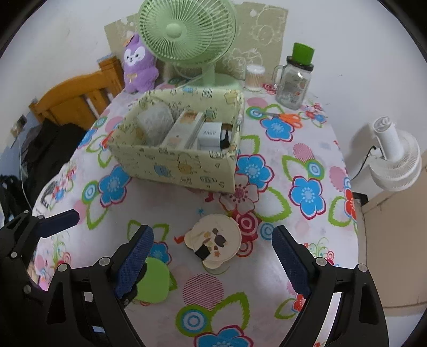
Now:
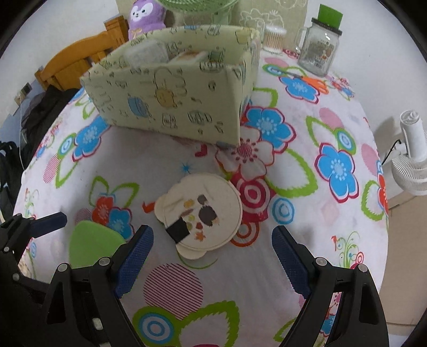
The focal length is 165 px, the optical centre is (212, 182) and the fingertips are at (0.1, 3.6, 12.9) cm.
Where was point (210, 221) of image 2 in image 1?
[222, 244]
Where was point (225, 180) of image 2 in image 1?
[228, 217]
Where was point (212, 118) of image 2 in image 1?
[217, 180]
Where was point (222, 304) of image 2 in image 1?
[236, 295]
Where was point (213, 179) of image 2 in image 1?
[221, 217]
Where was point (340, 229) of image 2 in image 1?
[311, 237]
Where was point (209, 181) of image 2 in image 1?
[218, 219]
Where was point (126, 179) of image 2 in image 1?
[157, 221]
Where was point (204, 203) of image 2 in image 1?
[217, 233]
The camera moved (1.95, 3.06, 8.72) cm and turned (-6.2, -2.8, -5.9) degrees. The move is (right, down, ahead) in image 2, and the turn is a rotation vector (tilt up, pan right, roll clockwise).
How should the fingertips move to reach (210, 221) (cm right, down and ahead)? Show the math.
Same point in image 1: (222, 244)
Lens distortion: too large to triangulate
Estimated depth ≈ 14.3 cm
Right of the camera = (x - centre x) * depth / focal length = (210 - 212) * 14.3 / 165 = -0.2 cm
Down from the camera = (y - centre y) * depth / focal length = (221 - 182) * 14.3 / 165 = 3.4 cm
From the fingertips = (right, down, depth) - fingertips = (-0.2, 3.4, 14.3) - (0.1, 3.6, 12.9) = (-0.3, -0.2, 1.4) cm
Between the fingers? maybe
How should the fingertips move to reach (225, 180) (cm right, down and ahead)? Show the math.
Same point in image 1: (228, 217)
Lens distortion: small
Corrected for the turn = (228, 217) rotated by (6.2, 2.8, 5.9) degrees = (233, 201)
Disparity in y = 201 - 180 = 21 px
Pixels from centre = 201 - 182 = 19 px
Depth = (focal length * move down - pixels from centre * move ahead) / disparity = (165 * 3.06 - 19 * 8.72) / 21 = (504.9 - 165.68) / 21 = 339.22 / 21 = 16.2 cm
Right of the camera = (x - centre x) * depth / focal length = (225 - 212) * 16.2 / 165 = 1.3 cm
Down from the camera = (y - centre y) * depth / focal length = (180 - 182) * 16.2 / 165 = -0.2 cm
From the fingertips = (right, down, depth) - fingertips = (1.3, -0.2, 16.2) - (0.1, 3.6, 12.9) = (1.2, -3.8, 3.3) cm
Between the fingers? no
